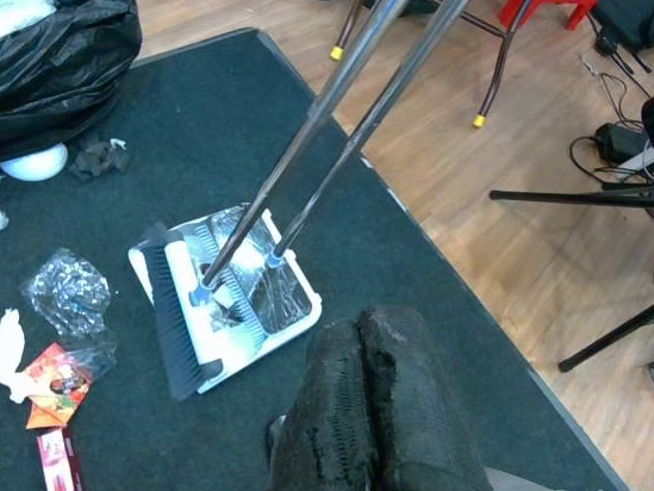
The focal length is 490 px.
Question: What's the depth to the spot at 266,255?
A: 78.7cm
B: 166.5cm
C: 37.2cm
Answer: A: 78.7cm

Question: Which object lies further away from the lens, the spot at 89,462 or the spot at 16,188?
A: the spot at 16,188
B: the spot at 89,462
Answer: A: the spot at 16,188

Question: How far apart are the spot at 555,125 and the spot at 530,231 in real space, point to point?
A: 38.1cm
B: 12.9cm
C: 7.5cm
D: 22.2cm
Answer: A: 38.1cm

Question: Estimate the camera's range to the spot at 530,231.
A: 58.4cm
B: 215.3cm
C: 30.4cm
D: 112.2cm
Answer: D: 112.2cm

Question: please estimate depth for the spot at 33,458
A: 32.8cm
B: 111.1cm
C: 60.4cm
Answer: C: 60.4cm

